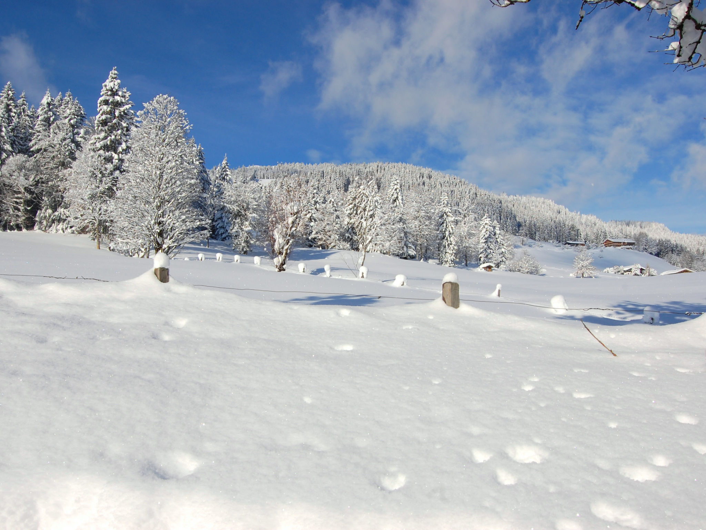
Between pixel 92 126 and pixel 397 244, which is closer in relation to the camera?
pixel 92 126

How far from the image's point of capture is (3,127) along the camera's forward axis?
3725 cm

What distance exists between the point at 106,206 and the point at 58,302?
20033mm

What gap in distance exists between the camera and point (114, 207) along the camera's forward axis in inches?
748

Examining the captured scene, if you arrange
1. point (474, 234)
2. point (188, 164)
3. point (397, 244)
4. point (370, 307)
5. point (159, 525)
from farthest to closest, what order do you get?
point (474, 234), point (397, 244), point (188, 164), point (370, 307), point (159, 525)

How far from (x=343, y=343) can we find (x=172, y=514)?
2563mm

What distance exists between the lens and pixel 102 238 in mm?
27859

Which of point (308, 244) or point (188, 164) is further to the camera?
point (308, 244)

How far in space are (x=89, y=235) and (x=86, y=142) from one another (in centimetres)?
758

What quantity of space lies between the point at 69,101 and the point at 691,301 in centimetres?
4895

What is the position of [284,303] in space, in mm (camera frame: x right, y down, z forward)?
(-1020, 575, 5406)

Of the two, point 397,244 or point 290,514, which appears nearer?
point 290,514

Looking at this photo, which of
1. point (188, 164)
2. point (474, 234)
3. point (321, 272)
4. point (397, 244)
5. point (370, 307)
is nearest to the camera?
point (370, 307)

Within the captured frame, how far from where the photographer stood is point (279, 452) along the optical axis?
2299 millimetres

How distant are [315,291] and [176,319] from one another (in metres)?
7.00

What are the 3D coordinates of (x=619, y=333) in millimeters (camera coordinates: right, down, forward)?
(3728, 962, 5098)

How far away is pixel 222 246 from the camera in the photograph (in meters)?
47.7

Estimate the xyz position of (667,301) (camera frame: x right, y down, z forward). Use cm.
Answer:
(1298, 152, 1505)

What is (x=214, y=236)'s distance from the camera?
48938 millimetres

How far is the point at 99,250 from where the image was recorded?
76.1 ft

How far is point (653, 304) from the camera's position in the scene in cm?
1418

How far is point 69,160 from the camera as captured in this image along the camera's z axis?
32.4m

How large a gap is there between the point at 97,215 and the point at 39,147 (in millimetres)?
15409
